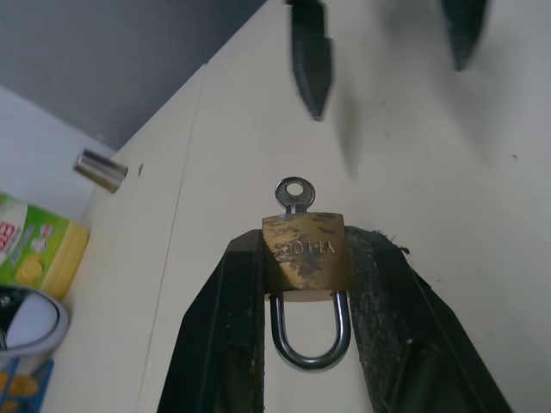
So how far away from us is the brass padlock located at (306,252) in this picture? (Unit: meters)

0.088 meters.

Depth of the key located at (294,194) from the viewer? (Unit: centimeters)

10.7 centimeters.

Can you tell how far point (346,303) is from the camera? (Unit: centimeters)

8.8 centimeters.

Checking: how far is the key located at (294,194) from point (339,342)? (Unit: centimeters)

4.6 centimeters.

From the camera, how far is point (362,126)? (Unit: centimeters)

22.1 centimeters.

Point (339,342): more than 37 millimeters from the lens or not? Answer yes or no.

Yes.

